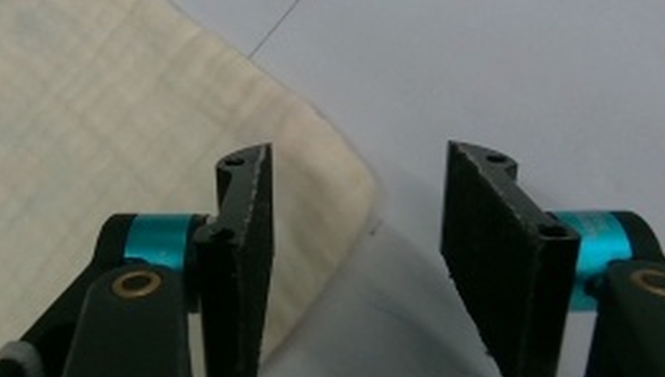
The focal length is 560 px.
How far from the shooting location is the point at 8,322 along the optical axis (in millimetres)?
124

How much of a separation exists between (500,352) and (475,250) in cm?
1.5

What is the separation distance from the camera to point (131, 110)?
14.2 cm

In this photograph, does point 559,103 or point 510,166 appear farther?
point 559,103

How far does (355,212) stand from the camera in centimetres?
12.1

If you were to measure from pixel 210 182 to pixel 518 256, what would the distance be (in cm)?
7.8

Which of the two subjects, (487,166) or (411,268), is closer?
(487,166)

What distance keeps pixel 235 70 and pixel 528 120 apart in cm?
7.2

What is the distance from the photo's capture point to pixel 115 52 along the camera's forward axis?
0.494 ft

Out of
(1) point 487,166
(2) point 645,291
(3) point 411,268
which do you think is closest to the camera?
(2) point 645,291

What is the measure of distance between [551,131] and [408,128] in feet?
0.10

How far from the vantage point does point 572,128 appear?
0.396 ft

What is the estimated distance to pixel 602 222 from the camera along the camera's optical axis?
0.08m

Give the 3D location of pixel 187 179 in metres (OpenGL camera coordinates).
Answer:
(-0.035, 0.002, -0.131)

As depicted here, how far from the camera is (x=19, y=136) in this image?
14.5 cm

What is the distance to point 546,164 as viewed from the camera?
0.388 feet

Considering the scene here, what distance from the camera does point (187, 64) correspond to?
0.475 feet

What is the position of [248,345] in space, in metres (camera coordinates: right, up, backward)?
(-0.011, -0.021, -0.075)

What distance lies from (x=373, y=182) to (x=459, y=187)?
3.4cm

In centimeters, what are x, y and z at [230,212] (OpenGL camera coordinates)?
(-1.4, -0.3, -7.7)

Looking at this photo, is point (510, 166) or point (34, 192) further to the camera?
point (34, 192)

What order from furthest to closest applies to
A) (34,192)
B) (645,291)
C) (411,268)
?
1. (34,192)
2. (411,268)
3. (645,291)

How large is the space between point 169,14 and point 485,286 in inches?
4.60
